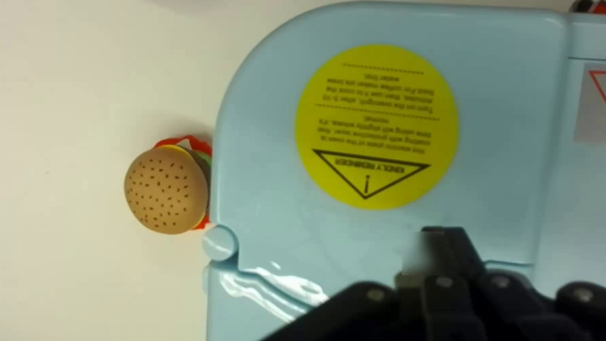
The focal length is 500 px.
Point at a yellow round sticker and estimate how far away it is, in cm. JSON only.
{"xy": [375, 111], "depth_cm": 19.7}
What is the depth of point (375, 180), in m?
0.201
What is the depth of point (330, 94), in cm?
19.8
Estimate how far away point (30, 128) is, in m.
0.445
